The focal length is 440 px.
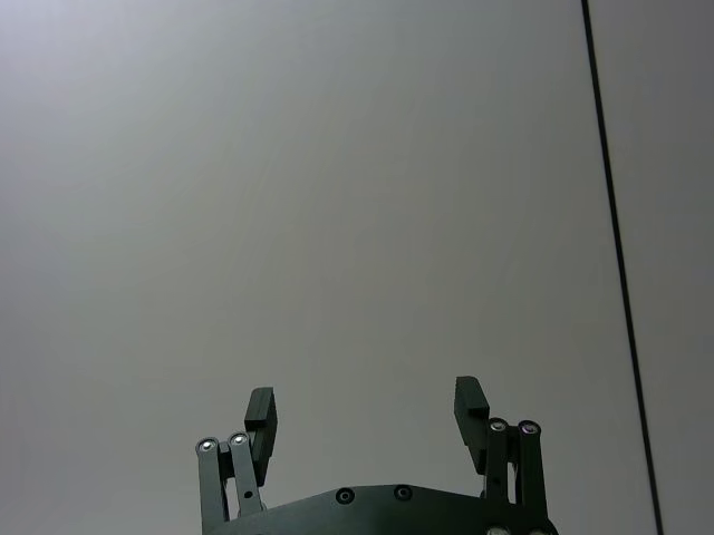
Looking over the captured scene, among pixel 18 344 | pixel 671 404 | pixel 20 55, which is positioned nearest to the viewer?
pixel 671 404

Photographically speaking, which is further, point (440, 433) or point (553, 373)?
point (440, 433)

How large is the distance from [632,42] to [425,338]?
0.26m

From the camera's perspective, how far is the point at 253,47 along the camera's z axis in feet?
1.28

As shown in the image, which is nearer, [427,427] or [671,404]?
[671,404]

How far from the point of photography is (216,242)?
442 millimetres

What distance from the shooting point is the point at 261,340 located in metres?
0.44

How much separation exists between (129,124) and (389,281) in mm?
325

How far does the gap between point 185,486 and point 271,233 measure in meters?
0.34

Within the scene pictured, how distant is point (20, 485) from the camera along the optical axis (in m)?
0.69

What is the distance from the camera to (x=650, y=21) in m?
0.28

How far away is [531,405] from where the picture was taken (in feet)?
1.14

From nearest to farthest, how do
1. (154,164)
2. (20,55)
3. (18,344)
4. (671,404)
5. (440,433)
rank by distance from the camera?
(671,404) < (440,433) < (154,164) < (20,55) < (18,344)

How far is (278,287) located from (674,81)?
0.34m

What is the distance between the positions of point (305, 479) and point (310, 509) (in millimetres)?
367

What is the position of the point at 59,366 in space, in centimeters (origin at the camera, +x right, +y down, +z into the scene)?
(-39.8, 13.4, 59.1)

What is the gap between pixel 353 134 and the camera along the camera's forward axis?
0.37 m

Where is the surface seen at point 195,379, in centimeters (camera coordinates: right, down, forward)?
(-17.5, 12.4, 48.5)

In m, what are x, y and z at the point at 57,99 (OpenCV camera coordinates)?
(-0.343, -0.195, 0.505)

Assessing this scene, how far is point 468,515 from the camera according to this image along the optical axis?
0.11 metres

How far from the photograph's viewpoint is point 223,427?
0.48 metres

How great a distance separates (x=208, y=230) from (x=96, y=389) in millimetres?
295

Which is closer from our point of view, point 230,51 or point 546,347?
point 546,347
